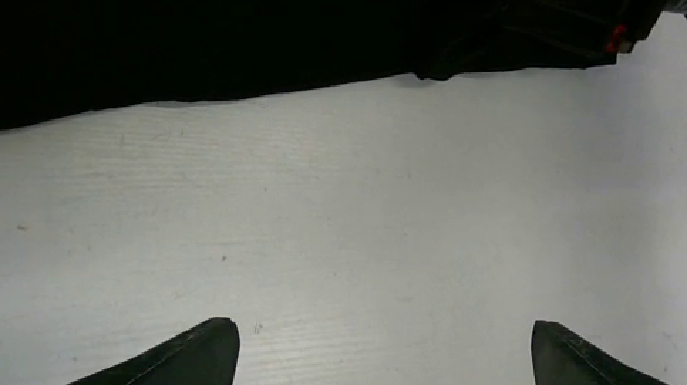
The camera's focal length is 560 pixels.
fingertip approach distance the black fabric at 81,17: 17.0 cm
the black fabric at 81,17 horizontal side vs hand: Left
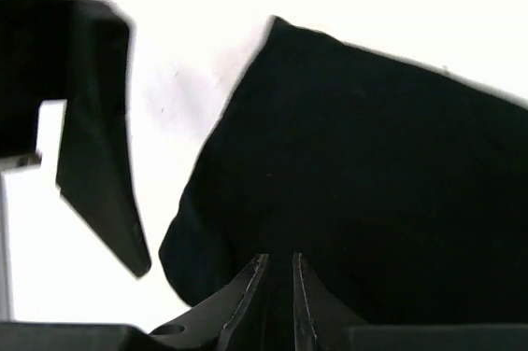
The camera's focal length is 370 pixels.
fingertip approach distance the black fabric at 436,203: 4.8 cm
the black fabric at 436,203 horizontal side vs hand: Right
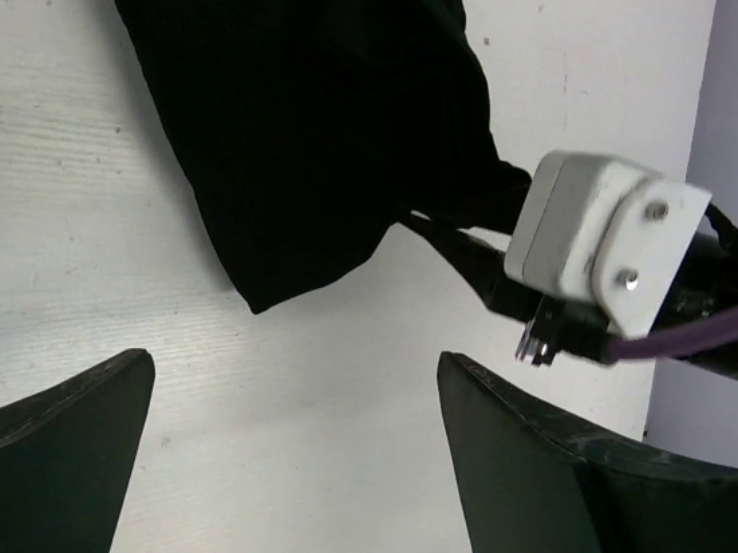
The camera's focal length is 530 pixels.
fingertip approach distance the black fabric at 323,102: 19.8 cm
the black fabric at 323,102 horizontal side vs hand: Right
